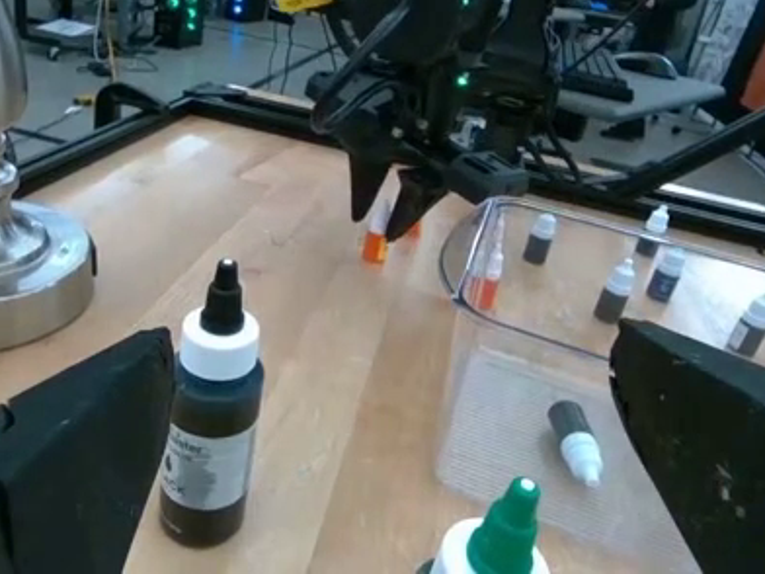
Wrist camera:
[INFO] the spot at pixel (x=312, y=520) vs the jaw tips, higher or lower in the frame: Lower
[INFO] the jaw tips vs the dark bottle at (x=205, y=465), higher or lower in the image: Higher
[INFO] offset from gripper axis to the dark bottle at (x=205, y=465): Left by 5.6 cm, down by 10.5 cm
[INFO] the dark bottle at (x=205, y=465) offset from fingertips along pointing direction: 9.1 cm
